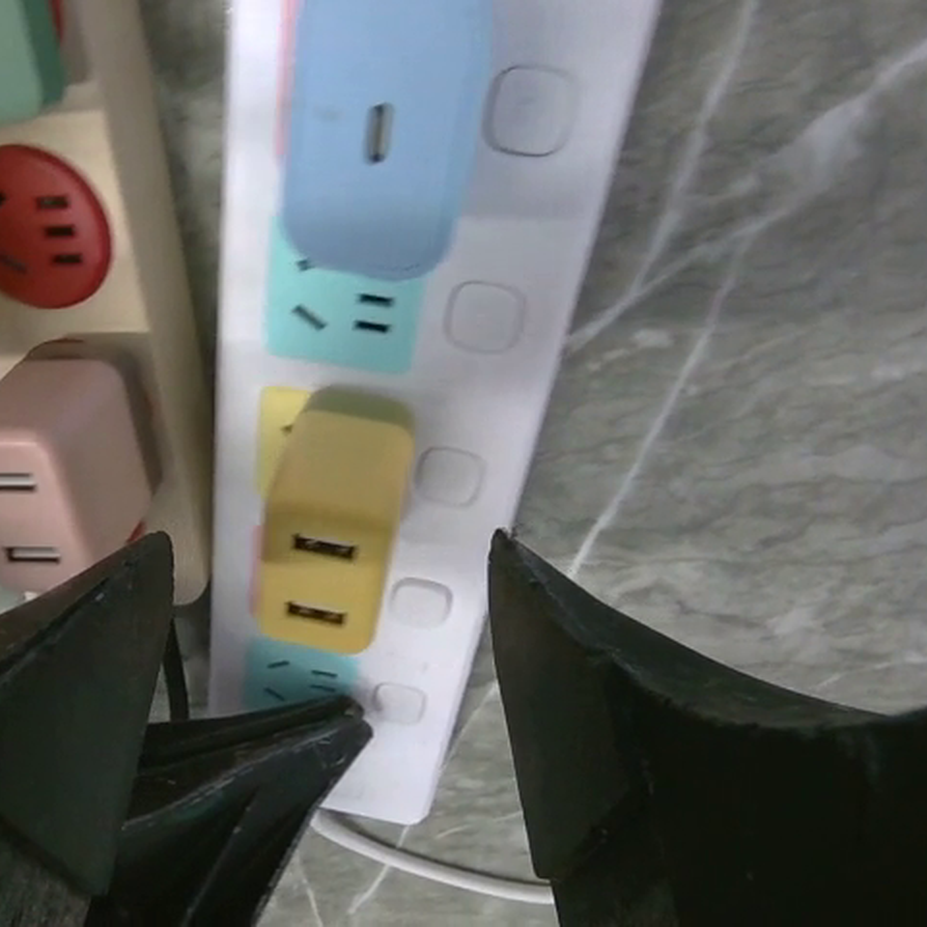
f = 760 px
1. A point further along the ray from the white power strip seen at (543, 250) past the yellow plug seen at (333, 514) lies on which side of the yellow plug seen at (333, 514), left or right?
Left
2. If someone meant to list the white power strip seen at (543, 250) and the yellow plug seen at (333, 514) from left to right but mistakenly went right to left, which would they name first, the yellow plug seen at (333, 514) or the white power strip seen at (543, 250)?
The white power strip
3. If your eyes travel down the frame, which of the white power strip seen at (543, 250) or the yellow plug seen at (333, 514) is the final one they meet?
The yellow plug
